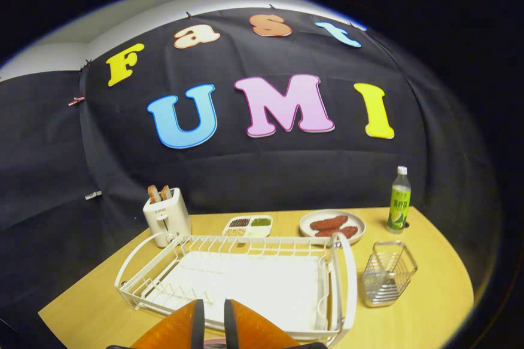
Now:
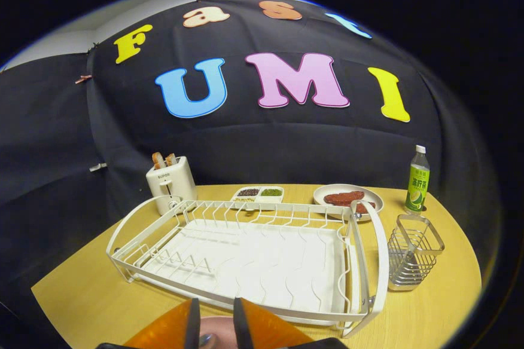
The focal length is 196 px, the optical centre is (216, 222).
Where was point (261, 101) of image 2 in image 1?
[250, 130]
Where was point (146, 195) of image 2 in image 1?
[142, 225]
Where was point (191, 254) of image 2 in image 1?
[192, 286]
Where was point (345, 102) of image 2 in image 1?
[330, 126]
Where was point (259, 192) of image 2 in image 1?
[249, 222]
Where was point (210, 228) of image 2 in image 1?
[206, 260]
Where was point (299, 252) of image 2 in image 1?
[286, 279]
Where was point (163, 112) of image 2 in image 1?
[155, 141]
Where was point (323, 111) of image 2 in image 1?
[309, 136]
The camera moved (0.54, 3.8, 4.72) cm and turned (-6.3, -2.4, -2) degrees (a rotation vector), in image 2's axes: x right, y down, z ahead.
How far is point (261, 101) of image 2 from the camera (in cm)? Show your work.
Match in image 1: (250, 130)
Lens distortion: too large to triangulate
Depth by eye ≈ 56.0 cm
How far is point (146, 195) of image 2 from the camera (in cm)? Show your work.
Match in image 1: (142, 225)
Lens distortion: too large to triangulate
Depth by eye ≈ 97.5 cm
